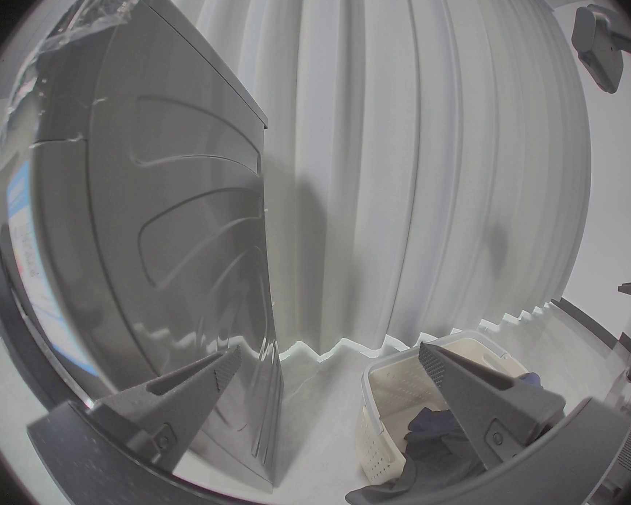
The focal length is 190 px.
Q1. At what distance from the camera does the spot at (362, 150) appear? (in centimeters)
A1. 57.3 centimeters

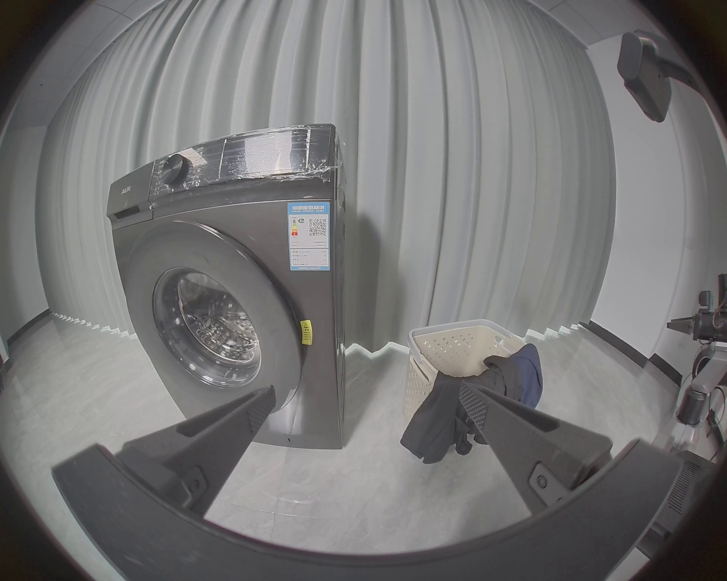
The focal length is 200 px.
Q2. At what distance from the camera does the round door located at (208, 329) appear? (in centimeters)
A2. 45.8 centimeters

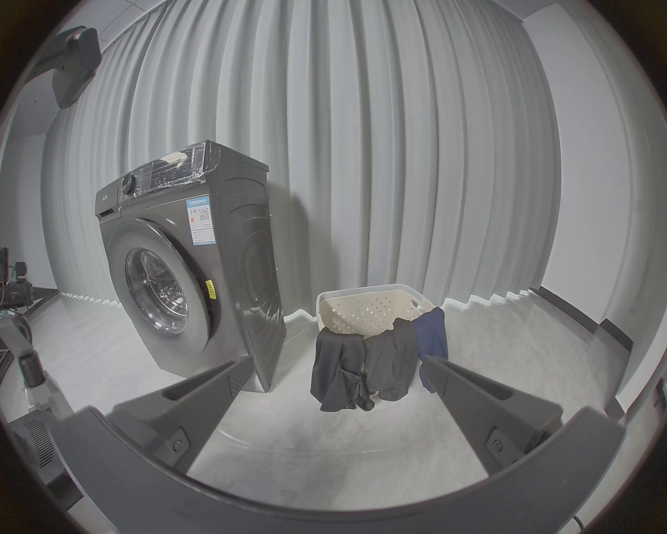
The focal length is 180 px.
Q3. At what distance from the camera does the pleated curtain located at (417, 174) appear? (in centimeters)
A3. 84.2 centimeters

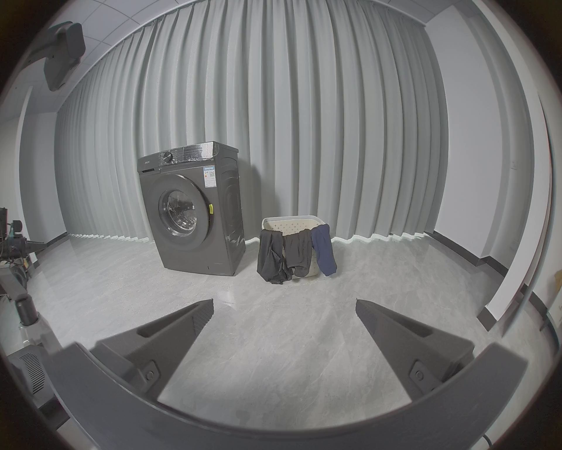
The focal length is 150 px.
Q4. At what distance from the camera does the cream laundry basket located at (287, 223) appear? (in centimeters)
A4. 108.6 centimeters

